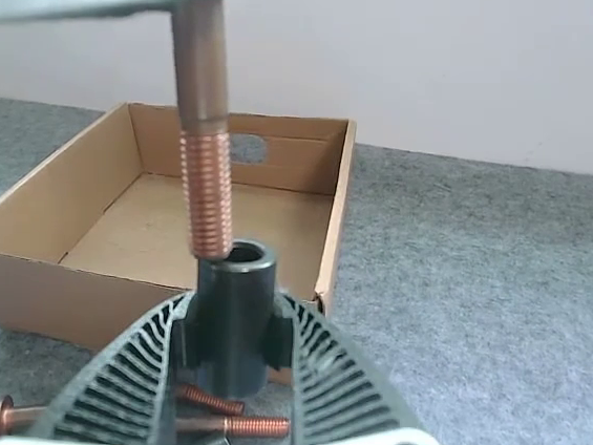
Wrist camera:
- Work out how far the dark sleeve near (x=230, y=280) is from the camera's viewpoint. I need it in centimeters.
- 11 centimeters
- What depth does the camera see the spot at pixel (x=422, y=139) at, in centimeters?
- 44 centimeters
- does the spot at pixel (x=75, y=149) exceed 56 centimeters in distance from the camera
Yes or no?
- no
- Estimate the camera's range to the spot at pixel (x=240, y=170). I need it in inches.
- 15 inches
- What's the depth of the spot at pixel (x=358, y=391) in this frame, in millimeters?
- 92 millimeters
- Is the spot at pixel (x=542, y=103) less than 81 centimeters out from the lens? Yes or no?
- yes
